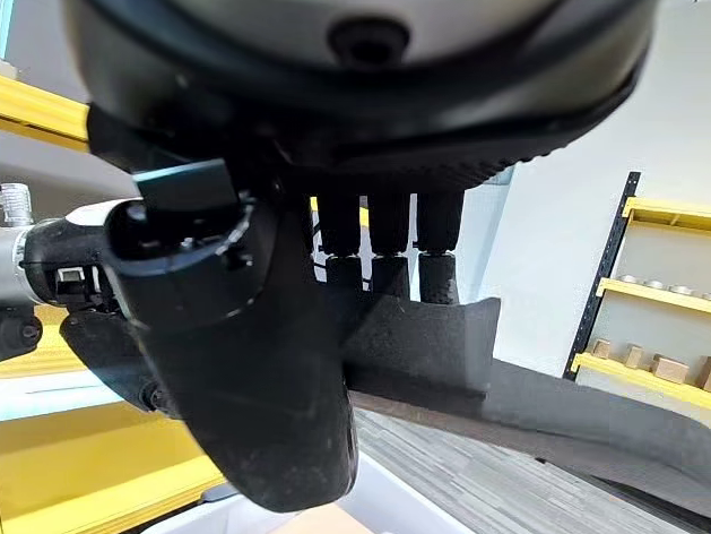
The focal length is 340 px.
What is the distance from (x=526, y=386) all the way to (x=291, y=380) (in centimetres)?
6.5

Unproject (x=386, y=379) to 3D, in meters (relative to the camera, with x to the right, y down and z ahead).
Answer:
(0.007, 0.028, 0.083)

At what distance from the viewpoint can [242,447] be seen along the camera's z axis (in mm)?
76

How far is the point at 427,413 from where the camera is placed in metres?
0.090

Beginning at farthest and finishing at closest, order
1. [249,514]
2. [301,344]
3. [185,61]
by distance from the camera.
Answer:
[249,514] → [301,344] → [185,61]

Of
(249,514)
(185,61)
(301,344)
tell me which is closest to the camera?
(185,61)

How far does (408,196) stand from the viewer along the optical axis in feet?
0.316

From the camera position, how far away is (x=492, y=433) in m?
0.091

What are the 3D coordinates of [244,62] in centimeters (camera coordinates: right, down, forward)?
(-1.4, -2.7, 4.6)

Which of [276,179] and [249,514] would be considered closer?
[276,179]

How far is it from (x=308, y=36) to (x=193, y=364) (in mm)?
57

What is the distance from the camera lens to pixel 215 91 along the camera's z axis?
0.049m

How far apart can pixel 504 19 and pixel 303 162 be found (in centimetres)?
3.5

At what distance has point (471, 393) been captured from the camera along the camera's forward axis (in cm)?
8.8

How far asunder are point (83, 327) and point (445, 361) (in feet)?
0.629

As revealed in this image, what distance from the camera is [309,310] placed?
7.1 centimetres

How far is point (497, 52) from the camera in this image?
0.045 m

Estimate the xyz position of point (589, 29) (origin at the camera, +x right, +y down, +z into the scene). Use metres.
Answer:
(0.029, -0.029, 0.043)

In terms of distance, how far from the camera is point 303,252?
70 millimetres

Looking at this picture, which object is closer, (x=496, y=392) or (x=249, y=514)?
(x=496, y=392)

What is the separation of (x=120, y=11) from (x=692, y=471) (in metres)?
0.142

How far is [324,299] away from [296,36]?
5.2 centimetres

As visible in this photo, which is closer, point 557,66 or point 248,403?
point 557,66
